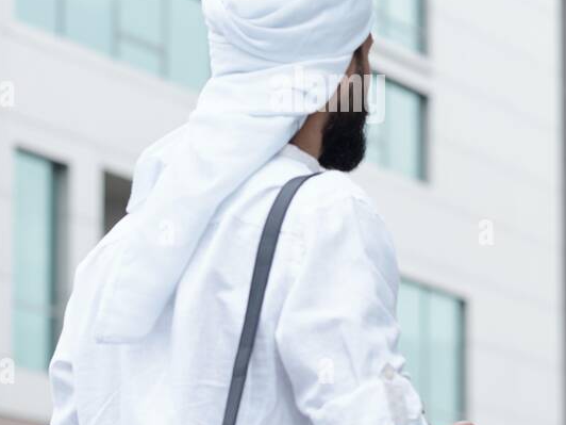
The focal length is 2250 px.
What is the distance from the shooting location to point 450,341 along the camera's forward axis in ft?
120

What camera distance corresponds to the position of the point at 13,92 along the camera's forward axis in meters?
29.3

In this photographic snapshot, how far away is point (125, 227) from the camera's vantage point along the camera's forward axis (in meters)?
3.71

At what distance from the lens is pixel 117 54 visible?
100ft

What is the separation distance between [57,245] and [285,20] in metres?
26.3

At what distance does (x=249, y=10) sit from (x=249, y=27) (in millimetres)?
28

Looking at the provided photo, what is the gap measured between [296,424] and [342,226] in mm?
314

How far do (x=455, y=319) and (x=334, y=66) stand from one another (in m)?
33.5

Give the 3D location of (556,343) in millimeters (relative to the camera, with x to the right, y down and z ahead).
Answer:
(4817, 2301, 39500)

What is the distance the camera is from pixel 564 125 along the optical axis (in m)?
42.7

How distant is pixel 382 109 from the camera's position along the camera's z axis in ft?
117

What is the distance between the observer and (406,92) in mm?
36549

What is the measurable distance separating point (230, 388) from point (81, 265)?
53cm

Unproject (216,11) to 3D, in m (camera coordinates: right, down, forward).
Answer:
(-0.11, -0.33, 3.68)

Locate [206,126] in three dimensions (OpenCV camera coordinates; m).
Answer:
(-0.12, -0.14, 3.64)

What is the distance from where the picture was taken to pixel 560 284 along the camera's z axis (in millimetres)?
40155

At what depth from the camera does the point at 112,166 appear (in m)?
30.4

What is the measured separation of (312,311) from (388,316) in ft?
0.42
